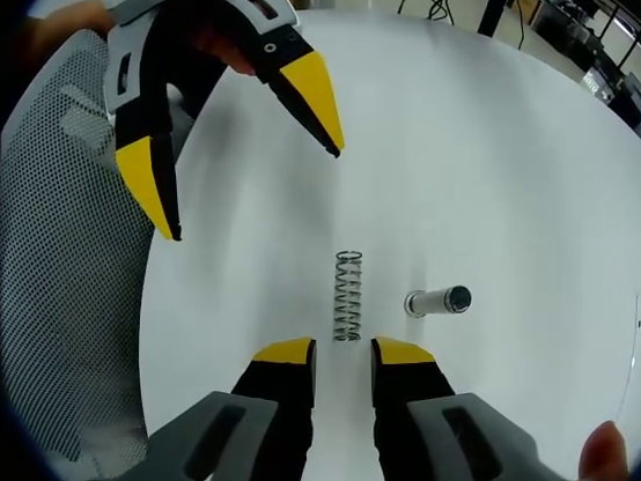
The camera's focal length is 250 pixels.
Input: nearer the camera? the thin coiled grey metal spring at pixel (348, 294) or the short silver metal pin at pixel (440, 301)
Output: The short silver metal pin is the nearer one.
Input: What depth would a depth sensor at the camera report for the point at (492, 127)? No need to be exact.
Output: Roughly 17cm.
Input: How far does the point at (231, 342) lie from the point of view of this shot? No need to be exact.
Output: Around 14cm.
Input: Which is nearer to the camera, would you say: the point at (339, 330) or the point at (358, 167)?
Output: Going with the point at (339, 330).
